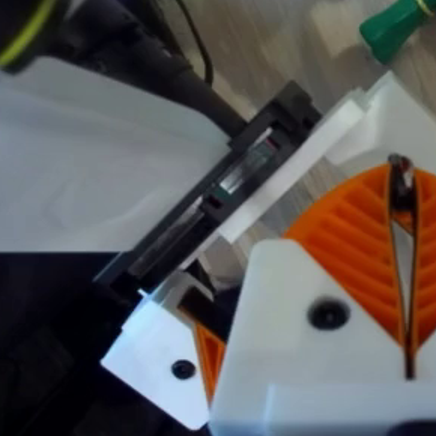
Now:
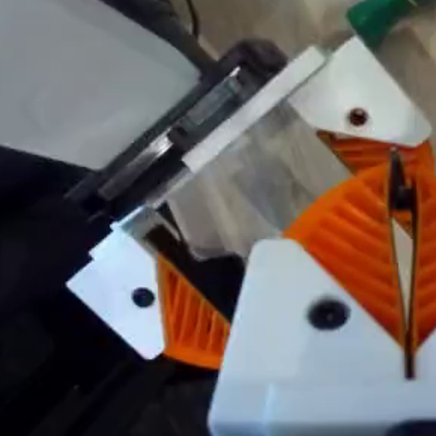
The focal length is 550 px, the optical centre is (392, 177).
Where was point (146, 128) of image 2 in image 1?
[175, 204]
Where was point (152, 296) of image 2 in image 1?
[193, 367]
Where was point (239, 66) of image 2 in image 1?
[272, 127]
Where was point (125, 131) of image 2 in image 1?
[155, 210]
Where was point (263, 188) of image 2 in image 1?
[283, 212]
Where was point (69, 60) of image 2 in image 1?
[94, 156]
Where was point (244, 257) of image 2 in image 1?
hidden
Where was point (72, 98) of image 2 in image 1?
[99, 191]
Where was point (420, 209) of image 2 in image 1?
on the gripper
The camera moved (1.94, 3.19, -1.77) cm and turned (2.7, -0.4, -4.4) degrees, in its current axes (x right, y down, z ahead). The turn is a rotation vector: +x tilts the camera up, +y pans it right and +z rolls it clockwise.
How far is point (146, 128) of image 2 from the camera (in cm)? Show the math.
In image 1: (175, 204)
Lens distortion: small
With the camera's turn undone = (175, 204) rotated by (-2.7, 0.4, 4.4) degrees = (176, 213)
Shift in y = 213 − 128 = 85 px
Pixels from centre = 213 − 177 = 36 px
Depth = (focal length × move down − pixels from centre × move ahead) / shift = (550 × 3.19 − 36 × (-1.77)) / 85 = (1754.5 − (-63.72)) / 85 = 1818.22 / 85 = 21.4 cm
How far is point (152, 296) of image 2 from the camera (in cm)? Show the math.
In image 1: (193, 367)
Lens distortion: small
With the camera's turn undone = (193, 367) rotated by (-2.7, 0.4, 4.4) degrees = (179, 380)
Shift in y = 380 − 296 = 84 px
Pixels from centre = 380 − 177 = 203 px
Depth = (focal length × move down − pixels from centre × move ahead) / shift = (550 × 3.19 − 203 × (-1.77)) / 84 = (1754.5 − (-359.31)) / 84 = 2113.81 / 84 = 25.2 cm
